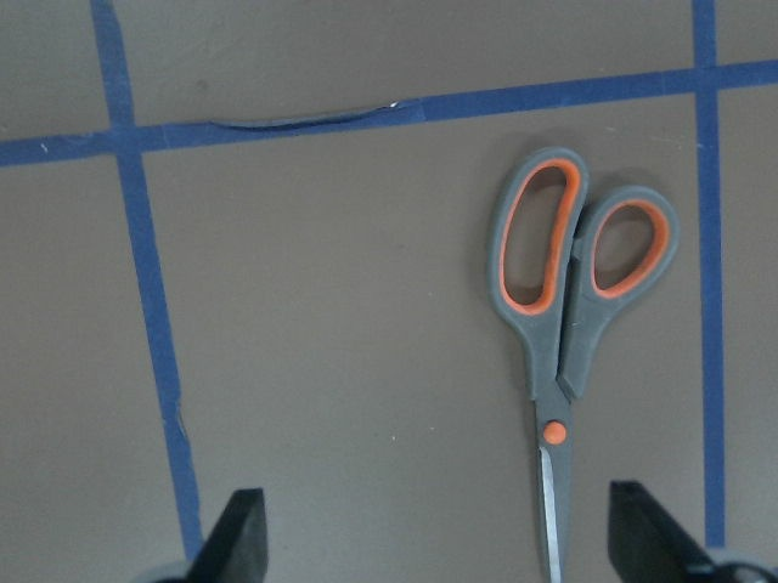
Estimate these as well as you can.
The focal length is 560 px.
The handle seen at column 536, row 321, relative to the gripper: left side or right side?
Right

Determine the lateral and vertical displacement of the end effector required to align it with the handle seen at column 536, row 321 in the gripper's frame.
Right by 4.8 cm, up by 3.8 cm

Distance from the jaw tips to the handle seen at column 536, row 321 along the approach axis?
~7.9 cm

